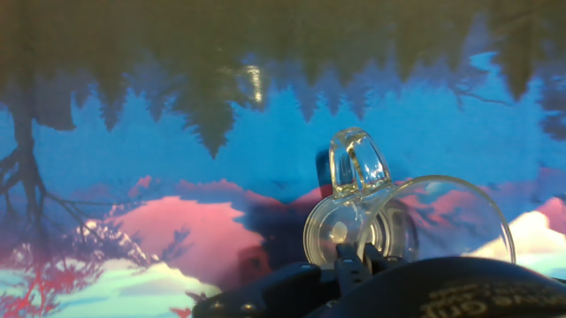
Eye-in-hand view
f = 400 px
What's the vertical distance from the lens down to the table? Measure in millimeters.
358 mm.
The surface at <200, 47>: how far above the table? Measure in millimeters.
0 mm.
